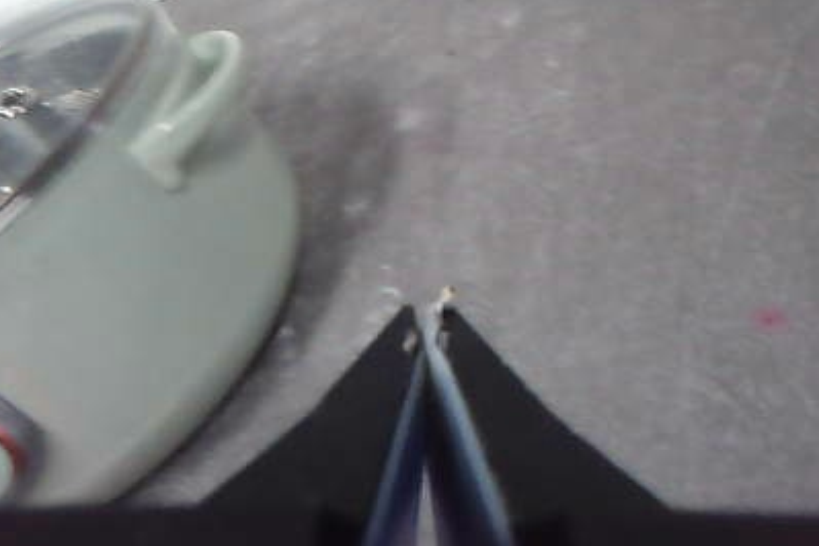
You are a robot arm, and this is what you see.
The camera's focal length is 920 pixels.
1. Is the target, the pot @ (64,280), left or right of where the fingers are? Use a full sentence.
The pot @ (64,280) is positioned to the gripper's left.
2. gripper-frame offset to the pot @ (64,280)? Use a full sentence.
The TCP reaches the pot @ (64,280) after a tool-frame translation of 12.6 centimeters to the left, 8.7 centimeters down and 17.1 centimeters forward.
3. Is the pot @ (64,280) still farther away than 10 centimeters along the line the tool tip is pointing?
yep
